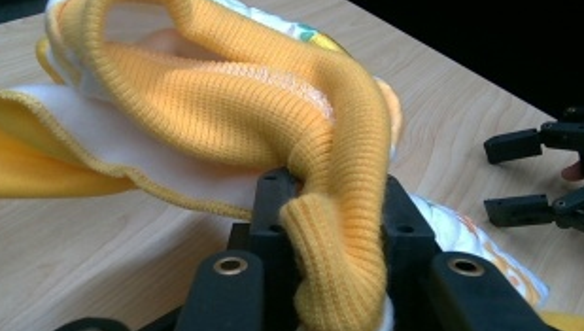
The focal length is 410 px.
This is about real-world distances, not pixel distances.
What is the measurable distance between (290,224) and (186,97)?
4.2 centimetres

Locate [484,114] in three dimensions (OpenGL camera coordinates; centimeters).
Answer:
(18.3, 4.8, -39.4)

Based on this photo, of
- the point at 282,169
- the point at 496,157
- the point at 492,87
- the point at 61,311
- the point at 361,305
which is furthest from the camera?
the point at 492,87

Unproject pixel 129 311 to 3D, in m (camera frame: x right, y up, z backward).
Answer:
(-0.086, -0.077, -0.210)

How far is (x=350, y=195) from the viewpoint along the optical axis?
3.25 inches

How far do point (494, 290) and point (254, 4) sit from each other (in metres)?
0.431

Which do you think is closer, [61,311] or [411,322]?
[411,322]

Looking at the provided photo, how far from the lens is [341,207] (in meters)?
0.082

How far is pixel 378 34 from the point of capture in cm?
45.4

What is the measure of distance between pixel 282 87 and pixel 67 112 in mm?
54

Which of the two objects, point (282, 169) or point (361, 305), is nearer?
point (361, 305)

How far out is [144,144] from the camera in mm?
107

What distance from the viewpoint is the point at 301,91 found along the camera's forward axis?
0.100m

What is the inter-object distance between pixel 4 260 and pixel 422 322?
0.228 meters

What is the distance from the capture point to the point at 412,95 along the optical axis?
391 millimetres

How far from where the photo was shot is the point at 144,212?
250 millimetres

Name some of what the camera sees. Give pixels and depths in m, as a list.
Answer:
- table (25,263): 0.216 m
- orange knit cloth (261,101): 0.097 m

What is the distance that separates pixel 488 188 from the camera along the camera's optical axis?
0.327 m
